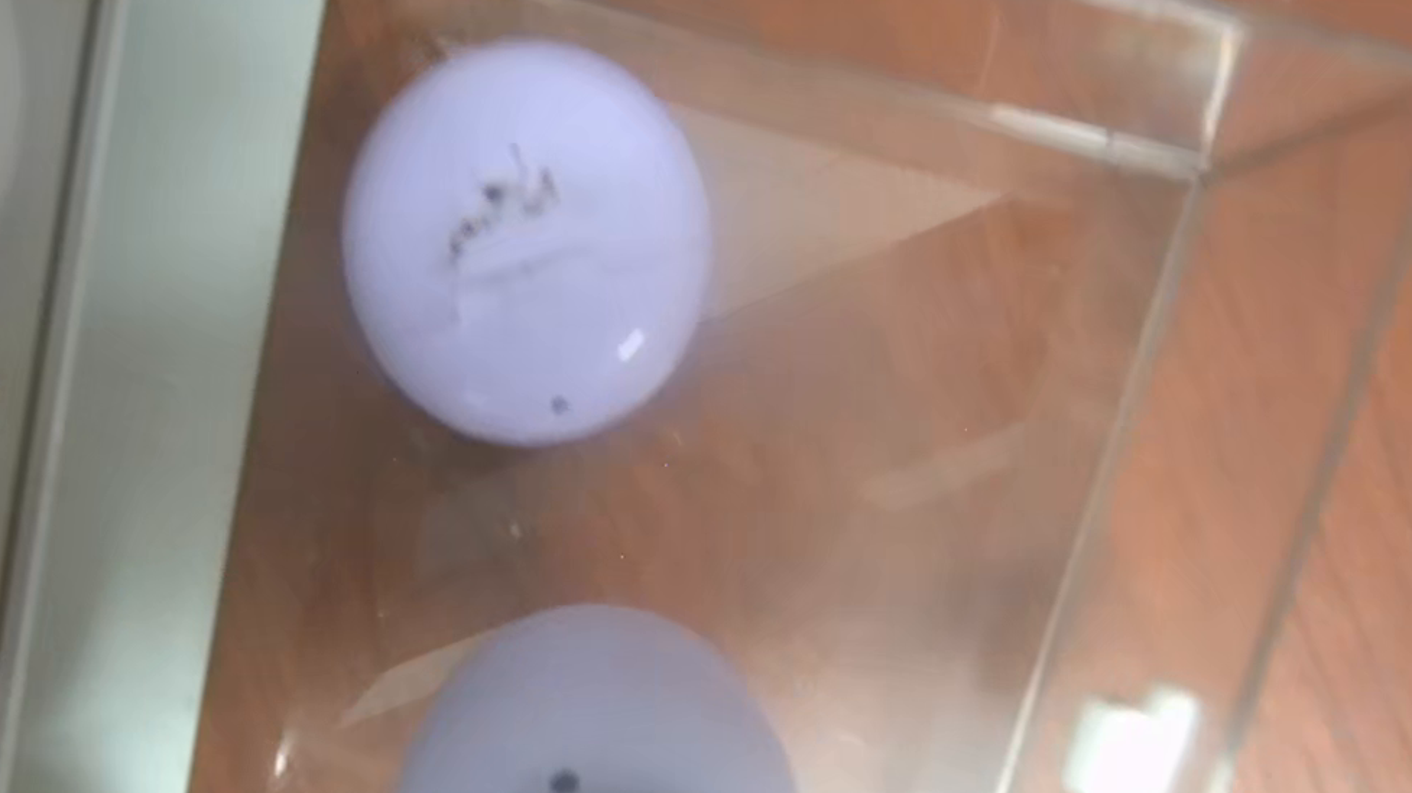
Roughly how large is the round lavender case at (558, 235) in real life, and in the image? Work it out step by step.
Real size ≈ 4.9 cm
Opposite edges: (346, 278), (707, 206)
Size in pixels = √((707 - 346)² + (278 - 206)²) = 368 px
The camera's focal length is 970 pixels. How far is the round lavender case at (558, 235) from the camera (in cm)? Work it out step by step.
Depth = focal length × real size / size in pixels = 970 × 4.9 / 368 = 12.9 cm
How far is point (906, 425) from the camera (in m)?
0.15
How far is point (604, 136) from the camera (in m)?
0.12
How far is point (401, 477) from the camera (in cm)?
15.7
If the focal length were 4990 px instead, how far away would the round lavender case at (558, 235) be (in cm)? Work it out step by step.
Depth = focal length × real size / size in pixels = 4990 × 4.9 / 368 = 66.4 cm
